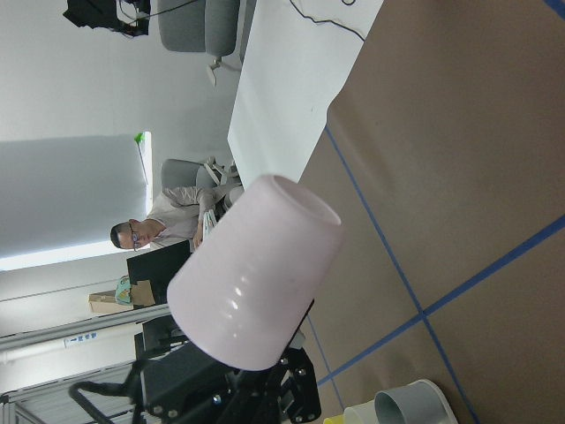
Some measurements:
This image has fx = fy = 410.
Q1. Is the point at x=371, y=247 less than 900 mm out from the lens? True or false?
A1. True.

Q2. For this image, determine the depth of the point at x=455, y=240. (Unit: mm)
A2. Around 545 mm.

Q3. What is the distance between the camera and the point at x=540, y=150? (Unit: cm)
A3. Around 42.2 cm.

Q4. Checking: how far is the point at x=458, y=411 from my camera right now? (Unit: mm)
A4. Around 581 mm.

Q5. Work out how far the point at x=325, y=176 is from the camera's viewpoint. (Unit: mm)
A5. Around 837 mm.

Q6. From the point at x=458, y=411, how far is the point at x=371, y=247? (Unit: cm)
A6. Around 27.9 cm.

